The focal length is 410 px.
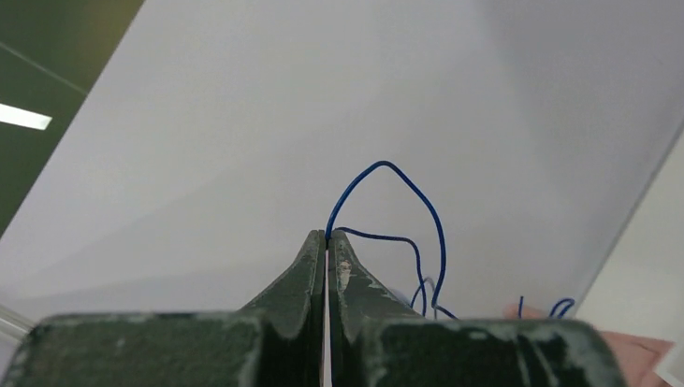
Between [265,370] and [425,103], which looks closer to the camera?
[265,370]

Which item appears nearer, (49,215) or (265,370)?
(265,370)

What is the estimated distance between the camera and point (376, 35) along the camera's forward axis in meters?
0.706

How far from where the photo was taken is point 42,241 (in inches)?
26.55

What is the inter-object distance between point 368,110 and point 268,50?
20.2cm

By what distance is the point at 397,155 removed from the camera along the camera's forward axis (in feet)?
2.369

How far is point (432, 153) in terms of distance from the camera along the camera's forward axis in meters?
0.727

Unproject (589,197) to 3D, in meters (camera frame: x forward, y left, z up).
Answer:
(0.759, -0.461, -0.008)

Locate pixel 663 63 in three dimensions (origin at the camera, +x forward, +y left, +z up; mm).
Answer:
(756, -602, 245)

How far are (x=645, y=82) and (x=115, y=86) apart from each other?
95.6 cm

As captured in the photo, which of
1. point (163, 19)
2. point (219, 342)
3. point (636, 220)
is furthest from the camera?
point (636, 220)

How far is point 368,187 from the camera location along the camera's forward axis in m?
0.721

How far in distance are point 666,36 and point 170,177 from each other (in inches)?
37.08

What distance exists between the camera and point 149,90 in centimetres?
67.7

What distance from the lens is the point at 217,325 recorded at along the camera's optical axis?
0.033m

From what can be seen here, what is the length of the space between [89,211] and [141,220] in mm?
89

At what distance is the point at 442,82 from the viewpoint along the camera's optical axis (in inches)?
28.38

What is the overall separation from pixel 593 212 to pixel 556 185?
0.091 m

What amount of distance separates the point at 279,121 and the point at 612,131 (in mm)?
616

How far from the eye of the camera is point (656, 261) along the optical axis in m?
0.648

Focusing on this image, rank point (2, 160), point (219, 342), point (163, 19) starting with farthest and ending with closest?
point (2, 160), point (163, 19), point (219, 342)

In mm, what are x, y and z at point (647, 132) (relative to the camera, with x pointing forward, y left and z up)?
(761, -573, 115)

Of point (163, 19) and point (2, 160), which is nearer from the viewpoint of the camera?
point (163, 19)
